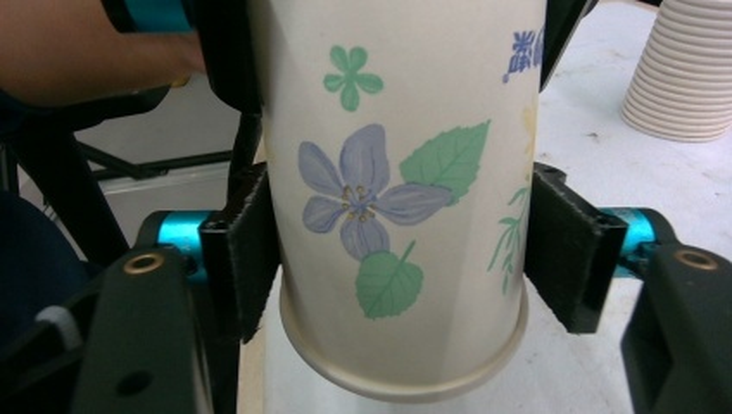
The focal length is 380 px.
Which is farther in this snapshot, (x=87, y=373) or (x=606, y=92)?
(x=606, y=92)

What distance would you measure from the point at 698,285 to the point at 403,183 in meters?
0.05

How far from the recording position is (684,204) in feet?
0.75

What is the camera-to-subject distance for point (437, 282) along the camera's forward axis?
0.08 meters

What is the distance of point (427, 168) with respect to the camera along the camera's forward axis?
7.0cm

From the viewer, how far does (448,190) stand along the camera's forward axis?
0.237 ft

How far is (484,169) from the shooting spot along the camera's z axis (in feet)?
0.24

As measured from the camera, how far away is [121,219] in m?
1.32

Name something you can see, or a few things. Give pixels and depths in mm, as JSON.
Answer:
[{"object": "cup", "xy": [389, 173], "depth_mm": 71}]

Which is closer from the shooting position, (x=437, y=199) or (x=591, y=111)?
(x=437, y=199)

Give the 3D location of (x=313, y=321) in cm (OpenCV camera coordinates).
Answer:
(-1.3, 2.8, 9.1)

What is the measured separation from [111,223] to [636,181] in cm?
55.9

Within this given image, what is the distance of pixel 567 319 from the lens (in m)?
0.09

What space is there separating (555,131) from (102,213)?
0.51 metres

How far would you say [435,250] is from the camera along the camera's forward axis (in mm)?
76

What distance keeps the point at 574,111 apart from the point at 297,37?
0.33 metres

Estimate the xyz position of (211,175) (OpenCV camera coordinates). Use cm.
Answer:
(-60.9, -12.4, 148.0)

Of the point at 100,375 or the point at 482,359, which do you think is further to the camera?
the point at 482,359
